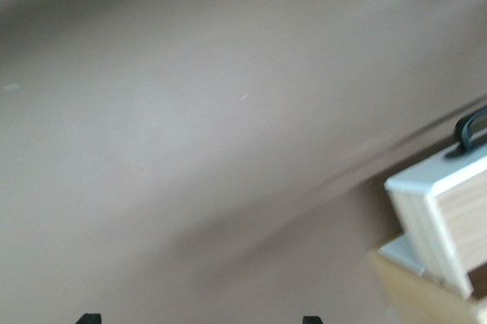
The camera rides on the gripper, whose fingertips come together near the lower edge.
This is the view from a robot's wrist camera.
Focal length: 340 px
- Give me the fingertip distance to the handle at (462, 132). Measure in centimeters. Return JSON.
- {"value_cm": 40.4}
